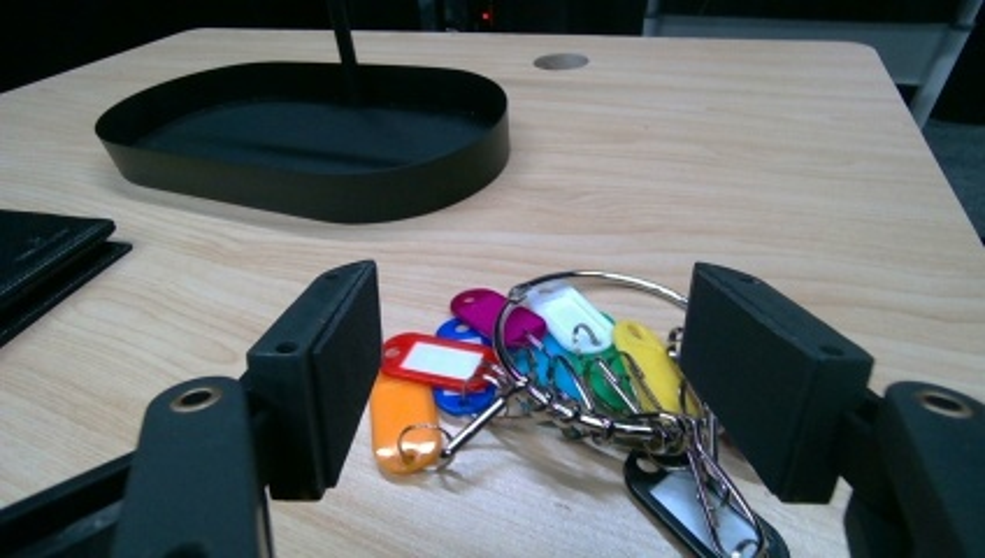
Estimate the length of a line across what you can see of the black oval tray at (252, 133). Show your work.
Real size: about 24.8 cm
Opposite edges: (103, 142), (507, 142)
Size in the image = 507 - 103 = 404 px
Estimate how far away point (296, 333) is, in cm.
7.4
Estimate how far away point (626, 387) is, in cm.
15.7
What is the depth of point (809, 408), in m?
0.068
